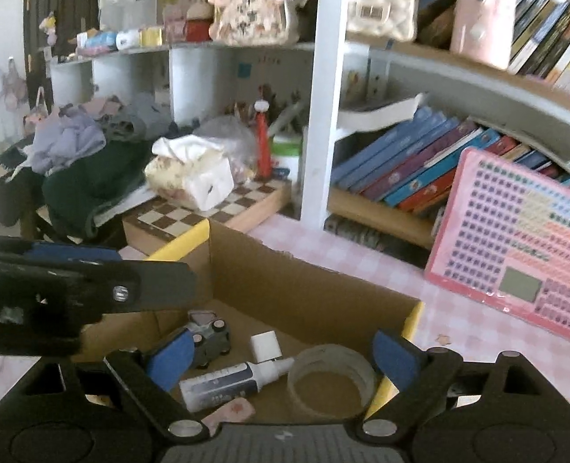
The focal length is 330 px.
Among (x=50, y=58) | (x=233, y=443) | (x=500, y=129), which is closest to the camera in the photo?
(x=233, y=443)

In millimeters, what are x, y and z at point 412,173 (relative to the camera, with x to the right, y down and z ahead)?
(219, -102, 536)

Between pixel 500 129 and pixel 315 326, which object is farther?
pixel 500 129

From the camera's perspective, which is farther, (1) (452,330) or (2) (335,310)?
(1) (452,330)

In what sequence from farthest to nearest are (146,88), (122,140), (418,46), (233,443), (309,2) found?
(146,88), (122,140), (309,2), (418,46), (233,443)

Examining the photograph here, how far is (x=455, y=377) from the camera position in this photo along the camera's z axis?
0.070 m

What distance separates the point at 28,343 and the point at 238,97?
929 mm

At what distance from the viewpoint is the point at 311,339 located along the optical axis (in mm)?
352

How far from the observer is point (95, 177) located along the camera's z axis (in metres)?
0.528

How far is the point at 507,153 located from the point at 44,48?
2.301m

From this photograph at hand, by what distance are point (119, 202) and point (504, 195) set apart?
625 millimetres

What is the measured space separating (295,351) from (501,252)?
338 millimetres

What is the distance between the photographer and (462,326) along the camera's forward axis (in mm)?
397

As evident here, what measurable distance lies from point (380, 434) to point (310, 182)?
51.8 centimetres

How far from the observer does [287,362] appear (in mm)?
312

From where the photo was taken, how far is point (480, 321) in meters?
0.405

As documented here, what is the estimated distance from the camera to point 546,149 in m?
0.400

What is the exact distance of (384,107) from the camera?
47.4 centimetres

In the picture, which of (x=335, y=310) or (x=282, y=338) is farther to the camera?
(x=282, y=338)

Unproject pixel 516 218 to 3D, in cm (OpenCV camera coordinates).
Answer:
(34.6, -2.5, 40.7)

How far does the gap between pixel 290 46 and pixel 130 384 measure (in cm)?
57.0

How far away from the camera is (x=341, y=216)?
0.615 meters

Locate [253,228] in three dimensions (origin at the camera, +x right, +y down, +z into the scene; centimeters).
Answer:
(-5.4, -0.6, 56.3)
